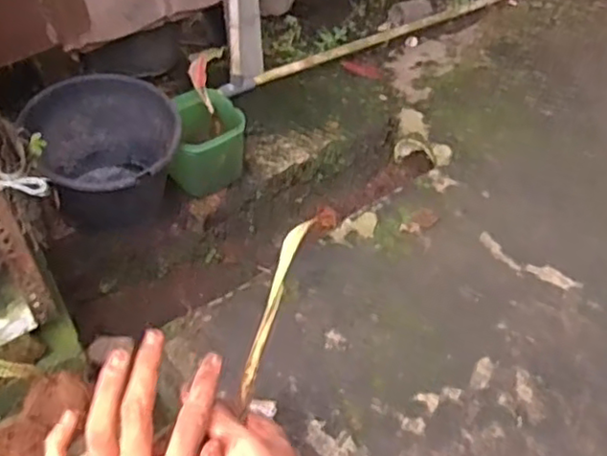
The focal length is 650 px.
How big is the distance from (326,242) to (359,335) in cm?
22.0

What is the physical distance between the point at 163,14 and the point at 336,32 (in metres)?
0.571

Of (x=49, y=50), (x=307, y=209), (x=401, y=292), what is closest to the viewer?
(x=401, y=292)

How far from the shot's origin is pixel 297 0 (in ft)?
5.941

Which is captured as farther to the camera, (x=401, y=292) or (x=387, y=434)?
(x=401, y=292)

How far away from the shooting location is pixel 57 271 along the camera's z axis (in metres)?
1.206

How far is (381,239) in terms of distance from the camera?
1.266 meters

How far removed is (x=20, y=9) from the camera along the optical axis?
1195mm

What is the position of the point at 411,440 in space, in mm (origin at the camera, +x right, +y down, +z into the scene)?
(166, 326, 994)

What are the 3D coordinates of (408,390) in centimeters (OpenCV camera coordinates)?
(16.9, 26.2, 104.4)

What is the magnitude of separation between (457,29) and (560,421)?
3.869 ft

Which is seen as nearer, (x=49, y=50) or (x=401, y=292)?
(x=401, y=292)

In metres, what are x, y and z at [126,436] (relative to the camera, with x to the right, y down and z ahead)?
(-0.111, 0.131, 0.407)

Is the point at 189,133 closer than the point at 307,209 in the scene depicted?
Yes

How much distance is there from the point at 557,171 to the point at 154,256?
2.872 ft

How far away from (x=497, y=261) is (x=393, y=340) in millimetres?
282

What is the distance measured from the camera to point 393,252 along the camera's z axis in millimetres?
1246

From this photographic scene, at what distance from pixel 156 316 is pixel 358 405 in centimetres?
50.1

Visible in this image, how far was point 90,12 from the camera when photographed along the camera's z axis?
4.186ft

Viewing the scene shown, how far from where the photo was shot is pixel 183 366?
1072 mm

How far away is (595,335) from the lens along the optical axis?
1.121 metres

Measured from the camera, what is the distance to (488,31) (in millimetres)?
1809

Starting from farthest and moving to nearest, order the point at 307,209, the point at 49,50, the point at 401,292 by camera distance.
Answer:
the point at 307,209 > the point at 49,50 > the point at 401,292
